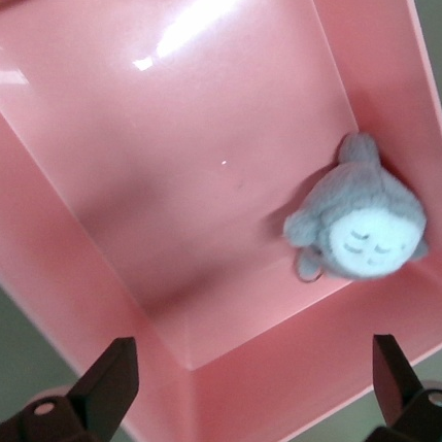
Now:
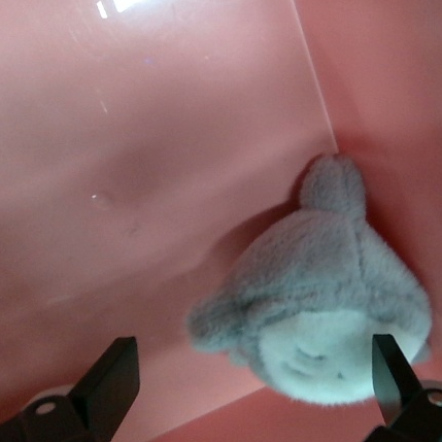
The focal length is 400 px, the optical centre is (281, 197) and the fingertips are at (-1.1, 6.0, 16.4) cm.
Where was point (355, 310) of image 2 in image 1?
[382, 208]
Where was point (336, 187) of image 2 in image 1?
[361, 148]
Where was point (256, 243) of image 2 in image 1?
[318, 183]
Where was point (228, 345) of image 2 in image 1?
[310, 240]
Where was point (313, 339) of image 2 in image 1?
[361, 225]
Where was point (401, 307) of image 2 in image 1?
[407, 207]
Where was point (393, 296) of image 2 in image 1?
[402, 201]
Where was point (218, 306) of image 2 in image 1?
[303, 218]
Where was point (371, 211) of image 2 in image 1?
[383, 161]
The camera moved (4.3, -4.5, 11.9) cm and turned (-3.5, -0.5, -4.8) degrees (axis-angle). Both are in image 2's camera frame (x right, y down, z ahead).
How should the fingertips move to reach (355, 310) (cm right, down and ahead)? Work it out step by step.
In image 1: (382, 208)
Lens distortion: small
With the camera's turn undone = (382, 208) rotated by (3.5, 0.5, 4.8) degrees = (385, 192)
Parallax in y = 192 - 310 = -118 px
Pixels from centre = 192 - 197 = -5 px
Depth = (focal length * move down - pixels from centre * move ahead) / parallax = (400 * (-4.5) - (-5) * 11.9) / (-118) = (-1800 - (-59.5)) / (-118) = -1740.5 / (-118) = 14.8 cm
Right of the camera = (x - centre x) * depth / focal length = (355 - 281) * 14.8 / 400 = 2.7 cm
Down from the camera = (y - centre y) * depth / focal length = (310 - 197) * 14.8 / 400 = 4.2 cm
From the fingertips = (right, down, depth) - fingertips = (2.7, 4.2, 14.8) - (-1.1, 6.0, 16.4) = (3.8, -1.8, -1.6) cm
If I closed now, would that point be between the fingertips? no
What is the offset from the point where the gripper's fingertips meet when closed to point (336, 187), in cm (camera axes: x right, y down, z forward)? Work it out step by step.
In image 1: (361, 148)
Lens distortion: small
With the camera's turn undone = (361, 148) rotated by (3.5, 0.5, 4.8) degrees = (370, 130)
Parallax in y = 130 - 187 = -57 px
Pixels from centre = 130 - 197 = -67 px
Depth = (focal length * move down - pixels from centre * move ahead) / parallax = (400 * (-4.5) - (-67) * 11.9) / (-57) = (-1800 - (-797.3)) / (-57) = -1002.7 / (-57) = 17.6 cm
Right of the camera = (x - centre x) * depth / focal length = (336 - 281) * 17.6 / 400 = 2.4 cm
Down from the camera = (y - centre y) * depth / focal length = (187 - 197) * 17.6 / 400 = -0.4 cm
From the fingertips = (right, down, depth) - fingertips = (2.4, -0.4, 17.6) - (-1.1, 6.0, 16.4) = (3.5, -6.4, 1.2) cm
If I closed now, would that point be between the fingertips? no
